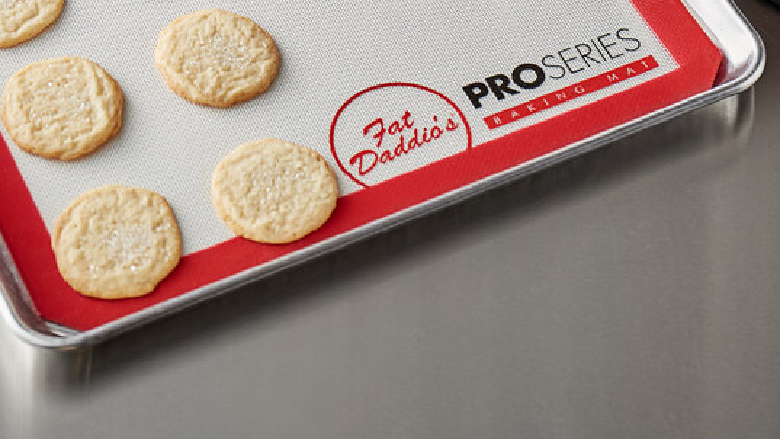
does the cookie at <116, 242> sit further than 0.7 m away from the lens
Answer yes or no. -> Yes.
